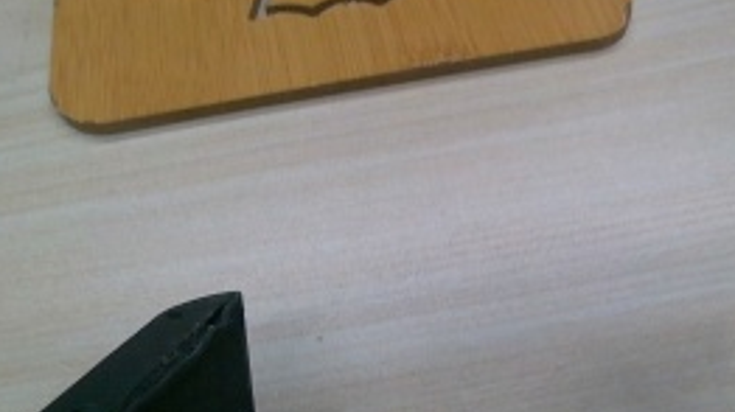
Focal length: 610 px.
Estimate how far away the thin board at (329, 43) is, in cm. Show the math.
Real span ≈ 13.8 cm
Edge pixels: (54, 43), (610, 43)
Span in pixels = 610 - 54 = 556 px
Depth = focal length × real span / span in pixels = 610 × 13.8 / 556 = 15.1 cm
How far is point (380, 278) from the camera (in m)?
0.124
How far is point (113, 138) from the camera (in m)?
0.138
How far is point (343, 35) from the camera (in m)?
0.152
